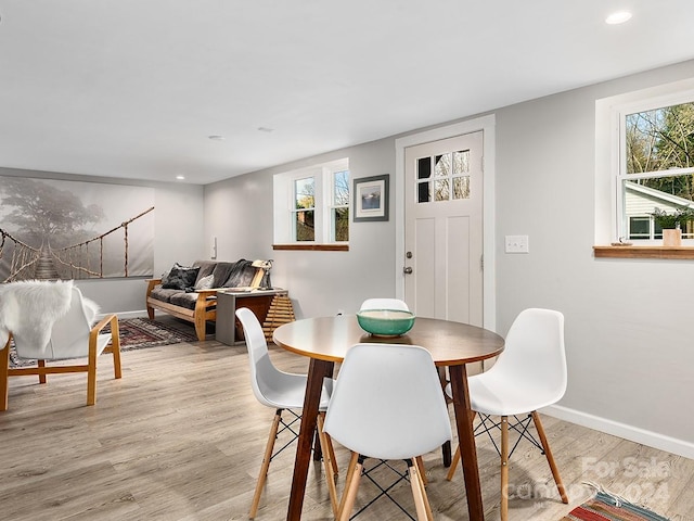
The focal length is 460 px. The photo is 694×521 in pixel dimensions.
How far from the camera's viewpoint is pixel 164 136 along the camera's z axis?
4.40 metres

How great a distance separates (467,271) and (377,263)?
105 cm

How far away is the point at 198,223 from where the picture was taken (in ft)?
25.6

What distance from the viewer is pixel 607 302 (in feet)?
9.46

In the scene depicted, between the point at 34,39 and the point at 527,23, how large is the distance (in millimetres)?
2453

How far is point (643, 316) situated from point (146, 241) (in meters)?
6.69

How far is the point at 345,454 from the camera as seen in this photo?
8.41ft

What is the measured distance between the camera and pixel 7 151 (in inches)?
200

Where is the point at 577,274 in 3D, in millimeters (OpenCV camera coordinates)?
(1514, 89, 3025)

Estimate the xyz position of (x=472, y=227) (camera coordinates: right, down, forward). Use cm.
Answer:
(100, -26, 366)

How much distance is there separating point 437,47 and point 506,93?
0.93 m

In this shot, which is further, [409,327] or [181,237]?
[181,237]

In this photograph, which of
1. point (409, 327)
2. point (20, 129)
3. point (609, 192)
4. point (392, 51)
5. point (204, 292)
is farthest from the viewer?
point (204, 292)

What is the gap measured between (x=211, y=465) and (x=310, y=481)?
55 centimetres

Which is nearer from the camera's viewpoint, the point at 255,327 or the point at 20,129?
the point at 255,327

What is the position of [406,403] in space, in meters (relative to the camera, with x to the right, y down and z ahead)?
(0.19, 0.45, 1.46)

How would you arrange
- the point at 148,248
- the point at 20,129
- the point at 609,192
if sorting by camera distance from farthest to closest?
1. the point at 148,248
2. the point at 20,129
3. the point at 609,192

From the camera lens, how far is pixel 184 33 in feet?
7.47

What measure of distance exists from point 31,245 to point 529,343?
6.58 meters

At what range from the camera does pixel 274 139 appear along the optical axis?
4500 mm

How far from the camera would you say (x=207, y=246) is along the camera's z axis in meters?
7.73

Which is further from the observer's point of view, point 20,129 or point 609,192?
point 20,129

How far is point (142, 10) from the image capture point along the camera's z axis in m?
2.05
